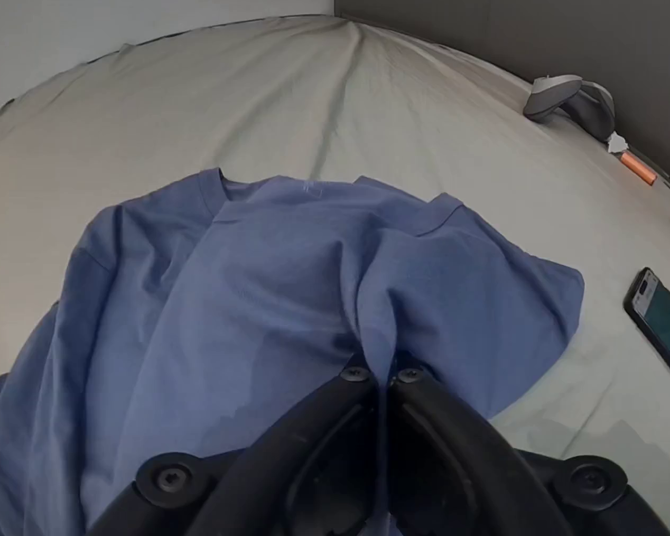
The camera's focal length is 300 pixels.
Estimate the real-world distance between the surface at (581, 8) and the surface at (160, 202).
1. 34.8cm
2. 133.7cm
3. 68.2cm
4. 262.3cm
3
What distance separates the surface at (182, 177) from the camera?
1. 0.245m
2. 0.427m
1
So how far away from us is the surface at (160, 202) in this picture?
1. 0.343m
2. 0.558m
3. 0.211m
3
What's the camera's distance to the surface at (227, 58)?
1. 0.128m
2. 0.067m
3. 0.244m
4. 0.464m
4
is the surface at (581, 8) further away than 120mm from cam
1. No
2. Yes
2
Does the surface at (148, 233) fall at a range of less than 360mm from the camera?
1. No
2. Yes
2
